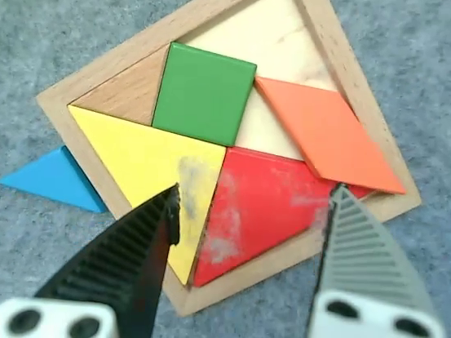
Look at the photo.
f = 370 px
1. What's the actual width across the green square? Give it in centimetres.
3.5 cm
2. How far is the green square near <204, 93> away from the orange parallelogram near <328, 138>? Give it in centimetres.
5.4 cm
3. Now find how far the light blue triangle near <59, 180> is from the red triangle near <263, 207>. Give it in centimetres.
8.9 cm
